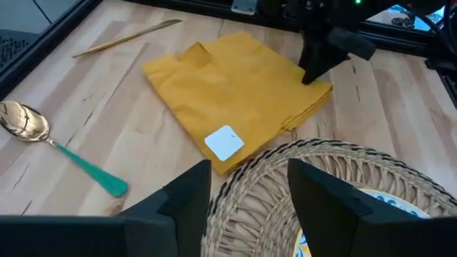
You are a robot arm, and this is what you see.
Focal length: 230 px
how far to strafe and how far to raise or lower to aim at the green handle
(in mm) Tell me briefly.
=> Go 154 mm left and 99 mm down.
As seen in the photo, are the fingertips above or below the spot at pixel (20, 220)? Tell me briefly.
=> In the photo, the fingertips are above the spot at pixel (20, 220).
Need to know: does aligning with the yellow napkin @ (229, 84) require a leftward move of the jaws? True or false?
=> true
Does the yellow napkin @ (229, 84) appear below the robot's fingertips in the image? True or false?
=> False.
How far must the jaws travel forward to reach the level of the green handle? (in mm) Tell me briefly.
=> Roughly 143 mm.
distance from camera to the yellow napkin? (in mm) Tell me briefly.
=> Its depth is about 379 mm.
